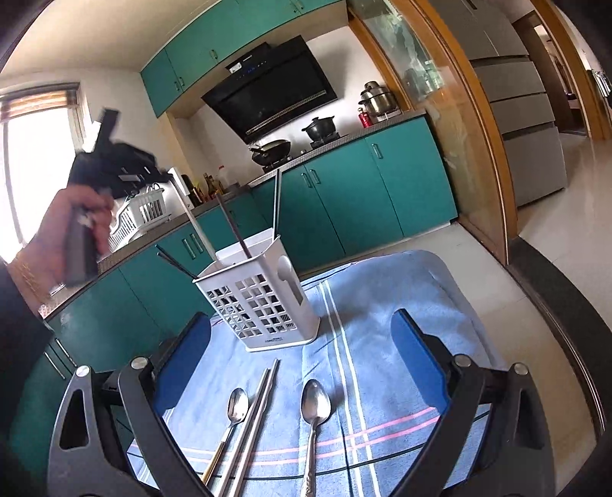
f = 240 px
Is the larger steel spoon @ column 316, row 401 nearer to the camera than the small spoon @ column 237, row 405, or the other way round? The larger steel spoon.
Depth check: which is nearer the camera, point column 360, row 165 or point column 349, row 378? Point column 349, row 378.
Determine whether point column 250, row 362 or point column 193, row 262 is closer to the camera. Point column 250, row 362.
